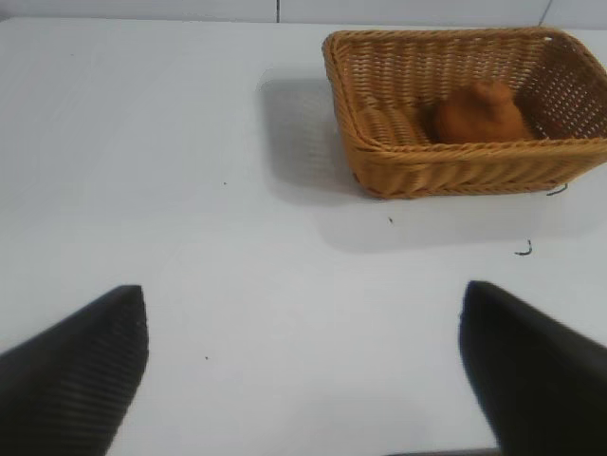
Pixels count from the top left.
[request] What's the straight distance from the spot at (150, 32) over to the spot at (129, 20)? [mm] Just the number.
[reply] 41
[request] Does the spot at (572, 181) appear deeper in the image than the basket at pixel (455, 166)?
[reply] Yes
[request] what is distance of the spot at (285, 147) to the camera
[mm] Just the number.
[reply] 519
[request] the depth at the spot at (86, 47)? [mm] Just the number.
[reply] 606
[request] How far does the spot at (432, 110) lie from the point of view of this shot? [mm] Just the number.
[reply] 552
[request] Please tell me whether the spot at (129, 20) or the spot at (175, 298) is farther from the camera.
[reply] spot at (129, 20)
[request] the depth at the spot at (150, 32)? [mm] Just the number.
[reply] 637
